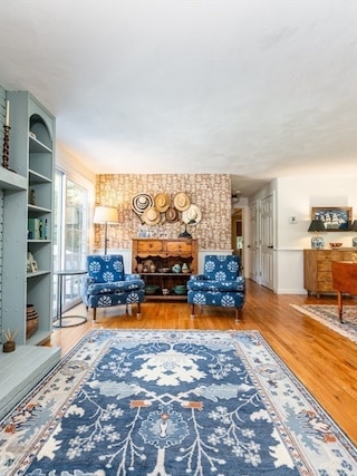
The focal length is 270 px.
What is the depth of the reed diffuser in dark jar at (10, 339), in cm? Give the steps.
Opposite edges: (10, 329), (8, 353)
Actual size ≈ 17.5 cm
Size in the image = √((10 − 8)² + (353 − 329)²) = 24 px
Distance from the camera = focal length × actual size ÷ size in the image = 270 × 17.5 ÷ 24 = 196.9 cm
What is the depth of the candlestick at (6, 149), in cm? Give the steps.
Opposite edges: (7, 125), (5, 168)
Actual size ≈ 33.6 cm
Size in the image = √((7 − 5)² + (168 − 125)²) = 43 px
Distance from the camera = focal length × actual size ÷ size in the image = 270 × 33.6 ÷ 43 = 211.0 cm
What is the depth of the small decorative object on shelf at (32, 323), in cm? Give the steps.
Opposite edges: (30, 303), (30, 337)
Actual size ≈ 30.5 cm
Size in the image = 337 − 303 = 34 px
Distance from the camera = focal length × actual size ÷ size in the image = 270 × 30.5 ÷ 34 = 242.2 cm
